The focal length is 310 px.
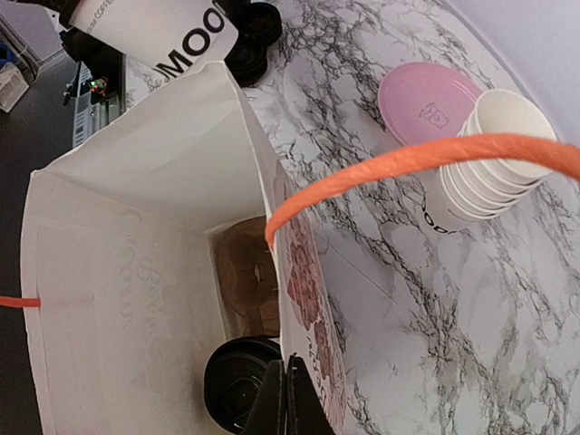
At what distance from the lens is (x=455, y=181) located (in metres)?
0.26

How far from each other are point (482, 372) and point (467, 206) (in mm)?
228

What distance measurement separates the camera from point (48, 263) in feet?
0.49

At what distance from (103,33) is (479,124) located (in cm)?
28.8

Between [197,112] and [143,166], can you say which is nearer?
[197,112]

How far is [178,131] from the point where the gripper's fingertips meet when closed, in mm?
129

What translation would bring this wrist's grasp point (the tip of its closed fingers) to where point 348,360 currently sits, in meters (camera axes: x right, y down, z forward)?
(0.077, 0.118, 0.243)

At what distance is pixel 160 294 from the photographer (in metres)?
0.24

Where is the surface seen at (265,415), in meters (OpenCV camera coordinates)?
(-0.004, 0.047, 0.063)

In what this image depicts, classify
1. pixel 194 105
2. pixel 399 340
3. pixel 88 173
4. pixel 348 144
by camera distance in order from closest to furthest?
pixel 194 105
pixel 88 173
pixel 399 340
pixel 348 144

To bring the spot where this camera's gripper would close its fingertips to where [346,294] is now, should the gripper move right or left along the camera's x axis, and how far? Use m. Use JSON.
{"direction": "right", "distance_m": 0.076}

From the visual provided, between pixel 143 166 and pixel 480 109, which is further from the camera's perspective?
pixel 480 109

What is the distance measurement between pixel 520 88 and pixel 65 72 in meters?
0.99

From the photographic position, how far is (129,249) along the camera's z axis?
8.57 inches

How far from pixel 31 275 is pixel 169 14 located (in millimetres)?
180

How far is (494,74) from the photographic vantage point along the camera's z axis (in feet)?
1.49

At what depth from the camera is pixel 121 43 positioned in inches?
6.50

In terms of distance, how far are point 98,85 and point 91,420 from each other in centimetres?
59.2

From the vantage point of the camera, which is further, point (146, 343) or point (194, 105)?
point (146, 343)

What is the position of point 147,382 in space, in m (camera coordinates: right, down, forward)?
(-0.097, 0.120, 0.188)

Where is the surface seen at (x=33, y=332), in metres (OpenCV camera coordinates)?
(-0.139, 0.065, 0.128)

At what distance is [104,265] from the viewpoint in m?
0.19

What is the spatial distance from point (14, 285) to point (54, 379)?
45.8 cm

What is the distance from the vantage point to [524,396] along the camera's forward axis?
0.938ft

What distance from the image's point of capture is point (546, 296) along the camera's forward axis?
1.069 ft

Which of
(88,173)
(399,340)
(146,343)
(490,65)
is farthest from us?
(490,65)

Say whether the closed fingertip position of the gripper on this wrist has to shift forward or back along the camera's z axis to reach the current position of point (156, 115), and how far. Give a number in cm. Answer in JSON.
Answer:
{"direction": "forward", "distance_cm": 4.6}
